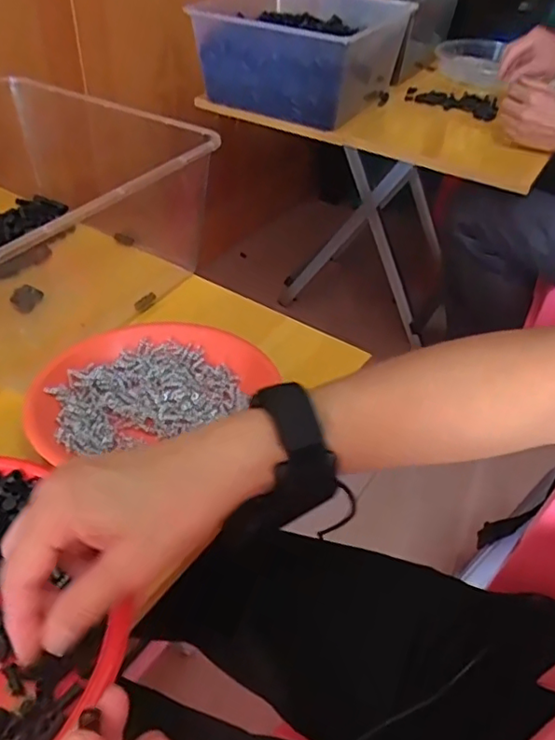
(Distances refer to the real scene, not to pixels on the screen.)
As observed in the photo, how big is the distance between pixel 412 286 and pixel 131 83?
71.3 cm

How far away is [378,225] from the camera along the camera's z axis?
124.6 cm

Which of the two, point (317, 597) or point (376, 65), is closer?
point (317, 597)

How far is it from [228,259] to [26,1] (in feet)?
2.788

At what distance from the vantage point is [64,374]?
48.6cm

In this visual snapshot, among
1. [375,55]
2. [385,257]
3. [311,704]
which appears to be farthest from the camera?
[385,257]

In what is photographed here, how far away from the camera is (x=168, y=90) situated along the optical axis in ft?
4.040

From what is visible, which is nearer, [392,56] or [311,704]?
[311,704]

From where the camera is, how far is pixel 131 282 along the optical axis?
650mm

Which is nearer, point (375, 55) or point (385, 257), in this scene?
point (375, 55)

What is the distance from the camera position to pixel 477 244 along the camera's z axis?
0.985m

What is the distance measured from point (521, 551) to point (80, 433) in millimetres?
381

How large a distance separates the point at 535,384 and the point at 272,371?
22.9 centimetres

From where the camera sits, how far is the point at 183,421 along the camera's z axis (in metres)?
0.461

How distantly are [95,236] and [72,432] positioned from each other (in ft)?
1.099

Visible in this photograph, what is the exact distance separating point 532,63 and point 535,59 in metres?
0.022

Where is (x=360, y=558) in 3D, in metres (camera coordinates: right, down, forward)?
(0.073, 0.167, 0.519)

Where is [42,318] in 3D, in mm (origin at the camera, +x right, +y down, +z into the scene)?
(-228, -49, 570)

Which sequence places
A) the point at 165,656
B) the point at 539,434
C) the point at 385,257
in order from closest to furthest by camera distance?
the point at 539,434
the point at 165,656
the point at 385,257

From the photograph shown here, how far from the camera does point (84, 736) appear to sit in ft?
0.789

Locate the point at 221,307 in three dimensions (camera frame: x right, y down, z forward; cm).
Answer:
(-6.0, -6.6, 62.9)

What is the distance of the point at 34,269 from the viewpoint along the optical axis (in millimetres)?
633

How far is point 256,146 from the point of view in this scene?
1542mm
